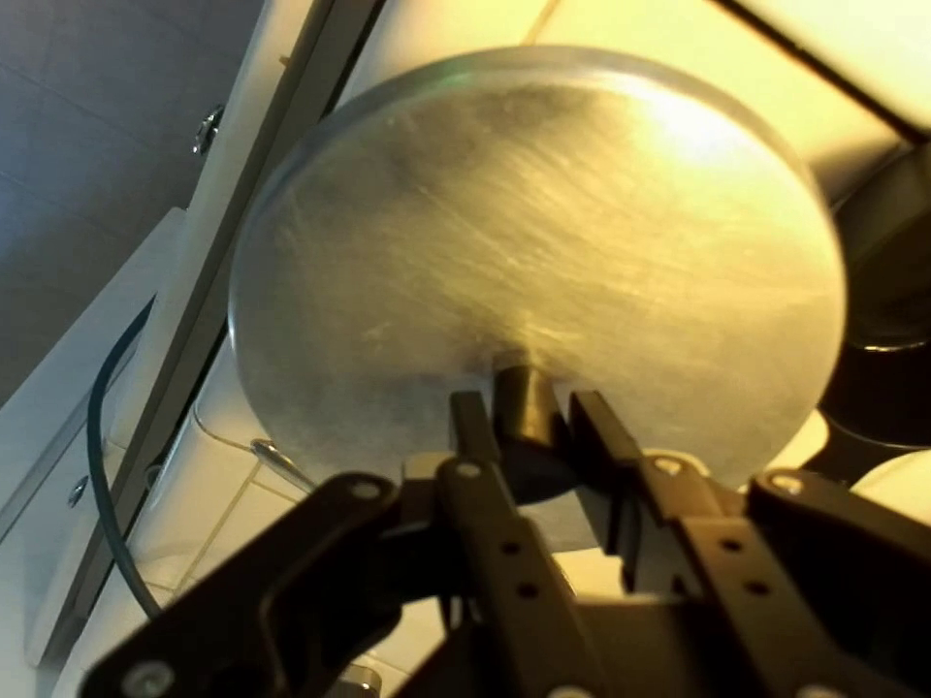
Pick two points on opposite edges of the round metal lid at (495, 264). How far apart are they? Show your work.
Actual size: about 13.8 cm
Edge pixels: (233, 263), (843, 266)
Size in pixels = sqrt((843 - 233)^2 + (266 - 263)^2) = 610 px
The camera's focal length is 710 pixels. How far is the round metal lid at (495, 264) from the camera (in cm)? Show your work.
Depth = focal length * actual size / size in pixels = 710 * 13.8 / 610 = 16.1 cm
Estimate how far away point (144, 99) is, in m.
1.268
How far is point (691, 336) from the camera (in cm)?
16.9
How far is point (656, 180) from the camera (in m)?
0.147
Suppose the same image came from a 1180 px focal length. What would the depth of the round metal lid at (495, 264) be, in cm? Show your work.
Depth = focal length * actual size / size in pixels = 1180 * 13.8 / 610 = 26.7 cm
